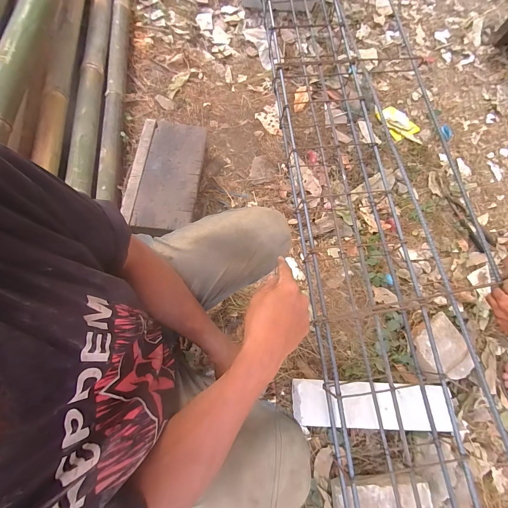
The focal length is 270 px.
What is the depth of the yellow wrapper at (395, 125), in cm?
101.5
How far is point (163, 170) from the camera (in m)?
0.756
